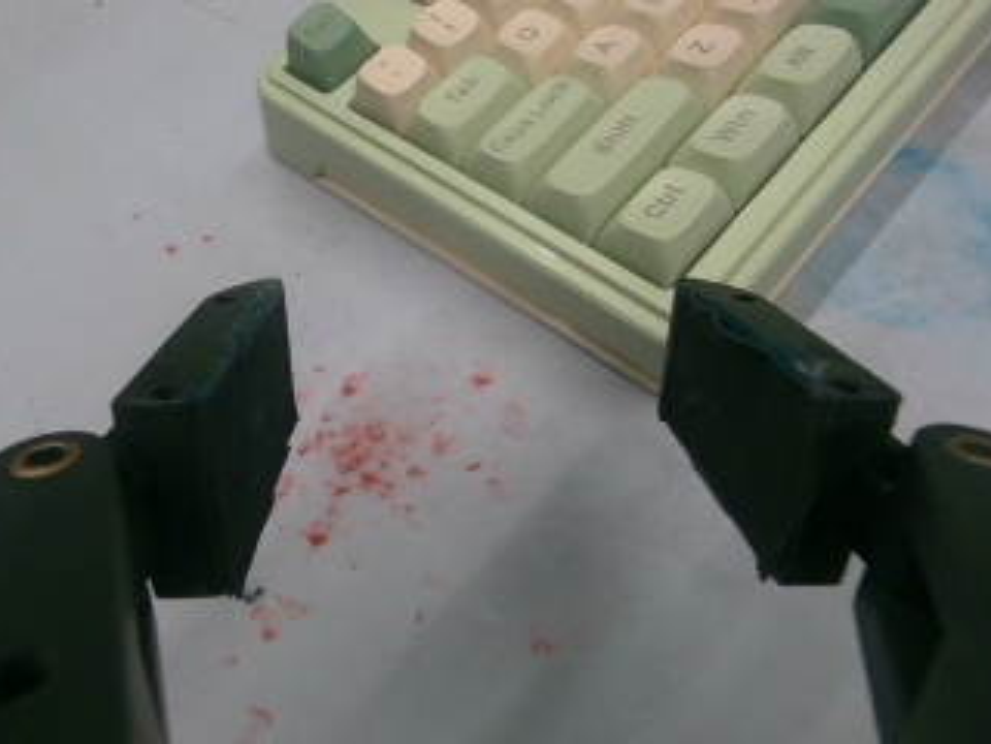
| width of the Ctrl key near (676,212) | 2.2 centimetres |
